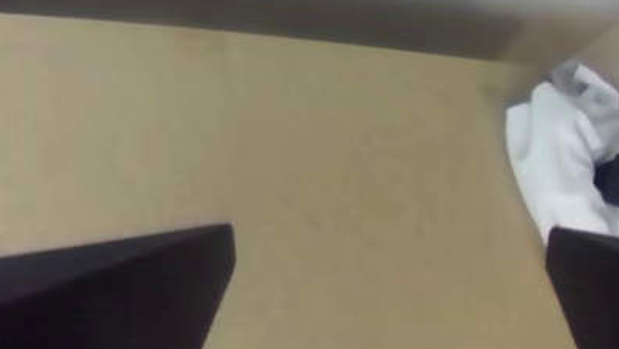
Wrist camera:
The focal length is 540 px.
1. the depth at the spot at column 142, row 302? I need it in centimeters. Roughly is fine.
8 centimeters.
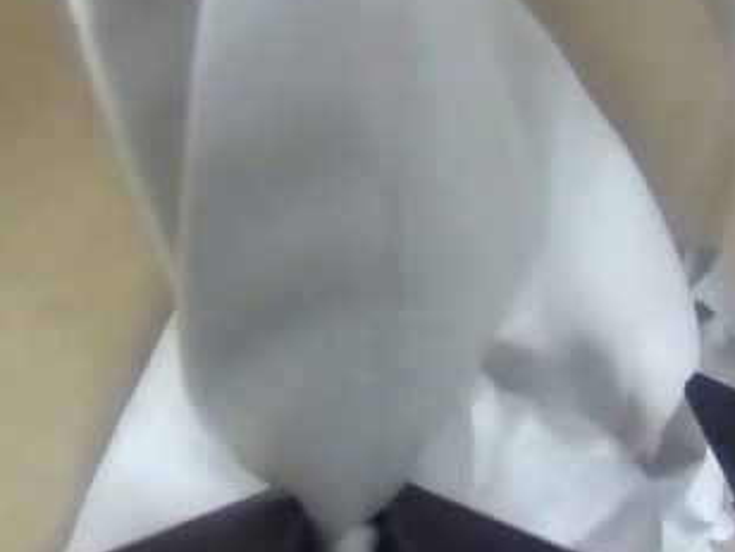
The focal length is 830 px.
2. the depth at the spot at column 103, row 137? I need it in centimeters. Roughly is fine.
11 centimeters.
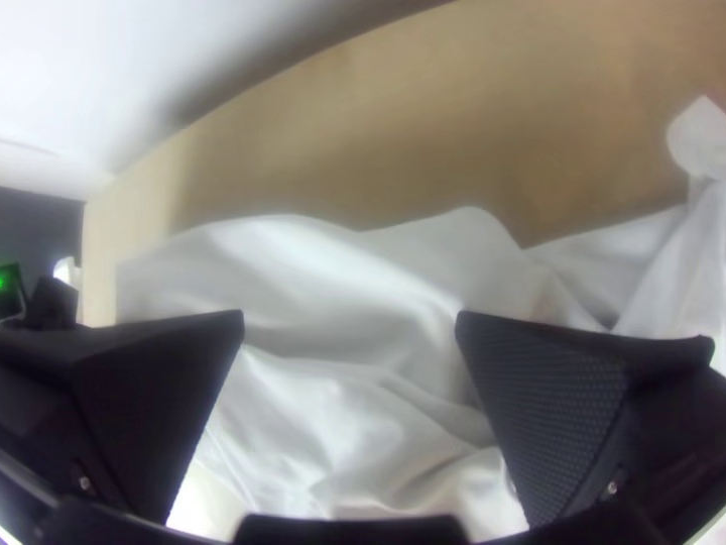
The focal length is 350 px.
3. the depth at the spot at column 309, row 209? I need it in centimeters. Roughly is fine.
21 centimeters.
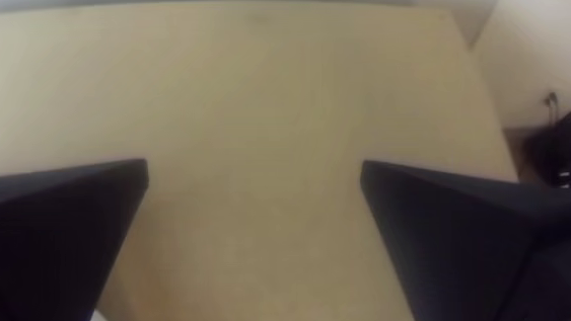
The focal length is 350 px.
4. the depth at the spot at column 105, row 238? I need it in centimeters. Roughly is fine.
8 centimeters.
